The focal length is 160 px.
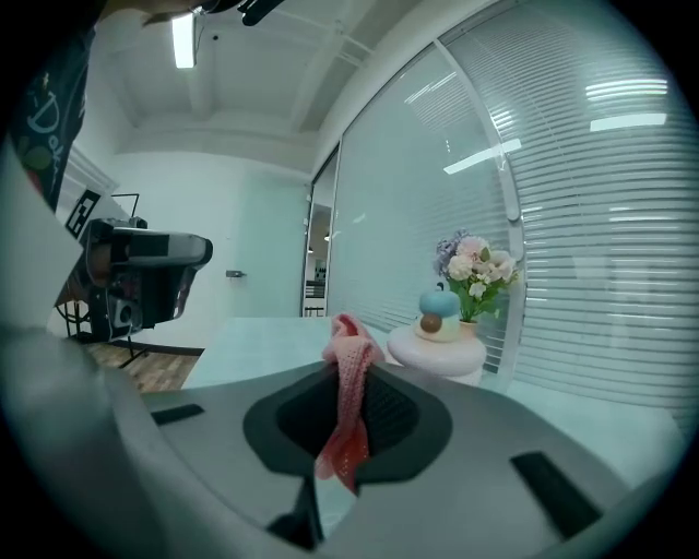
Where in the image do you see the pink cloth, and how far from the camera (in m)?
(350, 365), 0.093 m

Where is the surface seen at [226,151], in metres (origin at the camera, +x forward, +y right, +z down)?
(1.559, -1.690, -1.718)

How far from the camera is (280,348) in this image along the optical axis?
0.421 meters

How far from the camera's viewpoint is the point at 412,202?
0.587 metres

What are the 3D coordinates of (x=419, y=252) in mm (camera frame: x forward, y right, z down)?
(552, 240, -90)

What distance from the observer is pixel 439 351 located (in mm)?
80

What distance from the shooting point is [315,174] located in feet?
6.476

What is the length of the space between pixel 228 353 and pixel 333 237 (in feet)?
3.395

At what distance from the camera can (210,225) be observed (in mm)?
1534

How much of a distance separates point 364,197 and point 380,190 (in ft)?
0.497

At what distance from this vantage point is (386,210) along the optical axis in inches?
28.45

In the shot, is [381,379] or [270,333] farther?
[270,333]

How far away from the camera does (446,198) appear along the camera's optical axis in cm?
46.0

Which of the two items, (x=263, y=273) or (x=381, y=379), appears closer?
(x=381, y=379)

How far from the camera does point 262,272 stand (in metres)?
1.844

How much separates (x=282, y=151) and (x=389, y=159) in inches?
83.62

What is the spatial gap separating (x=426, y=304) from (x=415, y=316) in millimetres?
505

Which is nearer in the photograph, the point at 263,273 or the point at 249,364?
the point at 249,364
